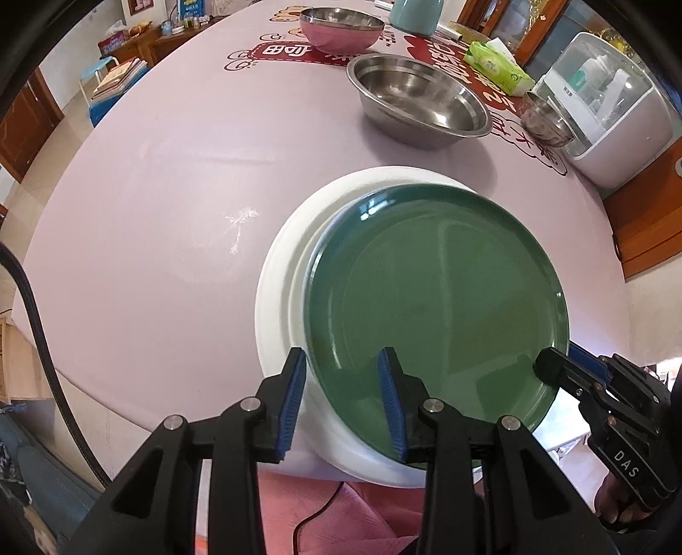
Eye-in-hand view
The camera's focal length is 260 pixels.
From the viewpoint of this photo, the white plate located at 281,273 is fifteen centimetres away.
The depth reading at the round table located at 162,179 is eighteen centimetres.
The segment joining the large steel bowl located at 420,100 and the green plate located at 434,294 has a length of twenty-four centimetres.
